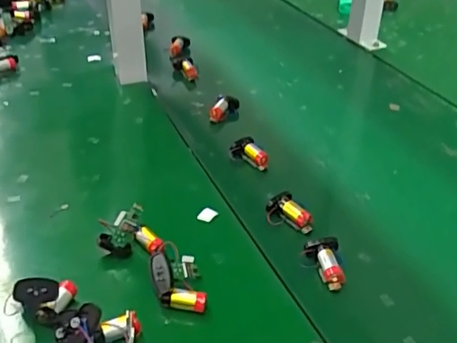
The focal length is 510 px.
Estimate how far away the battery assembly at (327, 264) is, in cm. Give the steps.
Edge pixels: (321, 239), (331, 291)
Physical size: about 5.0 cm
Size in the image = sqrt((331 - 321)^2 + (291 - 239)^2) = 53 px
Depth = focal length * physical size / size in the image = 510 * 5.0 / 53 = 48.1 cm
